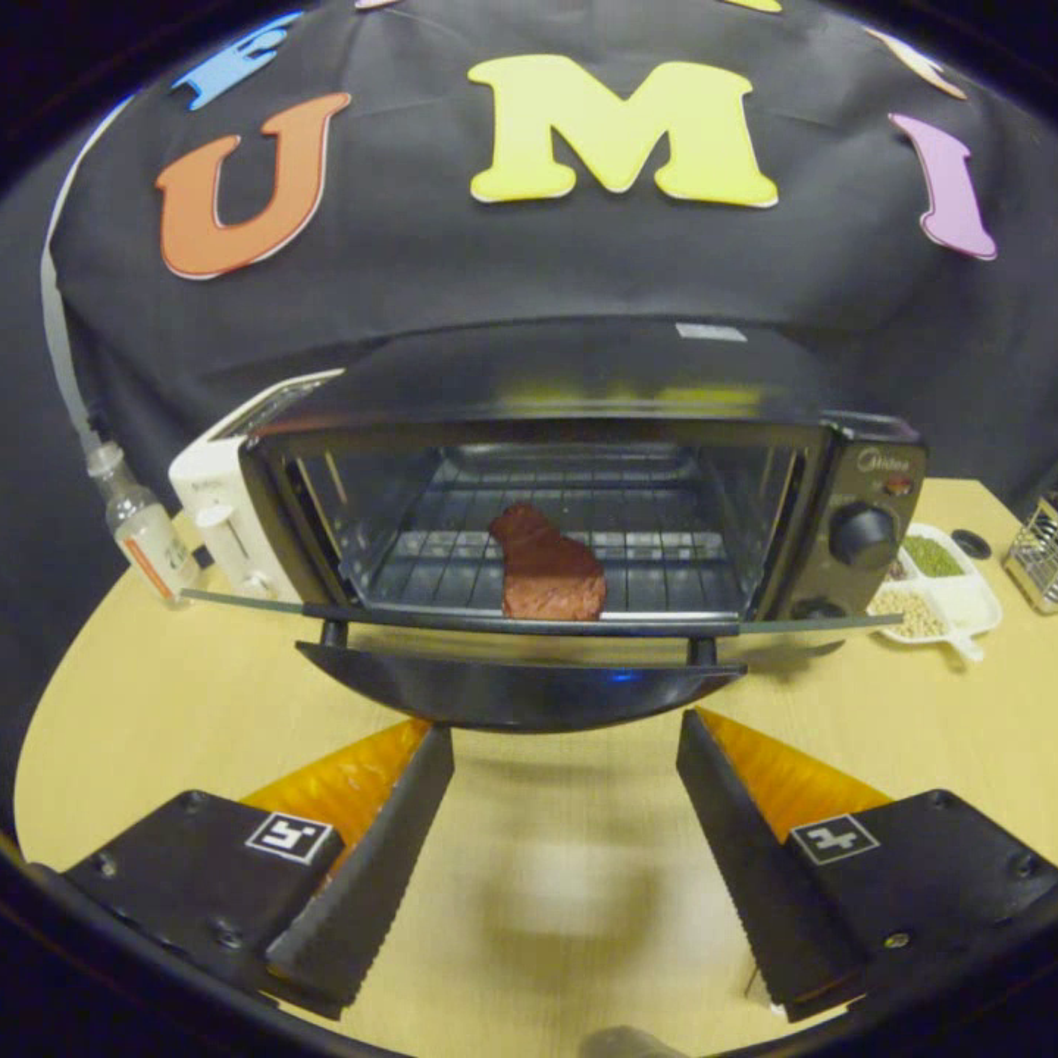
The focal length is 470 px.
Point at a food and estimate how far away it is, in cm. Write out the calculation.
Location: (550, 567)
Endpoints: (503, 561), (597, 561)
Span in pixels = 597 - 503 = 94 px
True span: about 5.8 cm
Distance = focal length * true span / span in pixels = 470 * 5.8 / 94 = 29.0 cm
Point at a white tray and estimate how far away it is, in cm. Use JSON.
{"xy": [961, 600], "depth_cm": 30.7}
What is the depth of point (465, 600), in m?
0.29
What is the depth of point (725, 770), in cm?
10.5
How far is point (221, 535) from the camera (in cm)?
29.3
